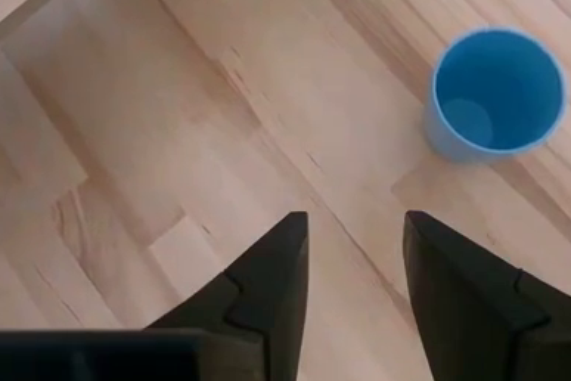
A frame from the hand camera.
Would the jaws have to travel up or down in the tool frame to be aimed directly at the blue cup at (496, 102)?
down
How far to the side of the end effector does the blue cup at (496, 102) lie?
right: 12.6 centimeters
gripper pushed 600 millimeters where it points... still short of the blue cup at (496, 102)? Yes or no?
no
